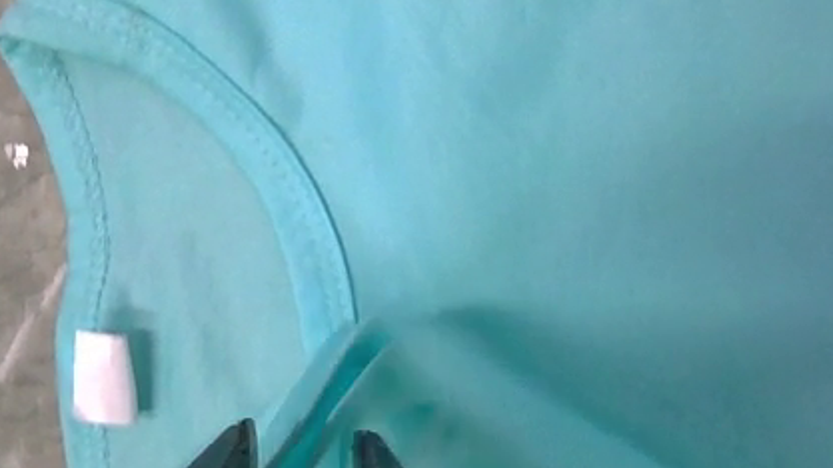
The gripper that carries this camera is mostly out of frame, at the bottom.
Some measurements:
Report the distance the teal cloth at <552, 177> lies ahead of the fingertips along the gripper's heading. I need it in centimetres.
~6.3 centimetres.
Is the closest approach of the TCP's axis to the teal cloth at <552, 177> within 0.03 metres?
No.
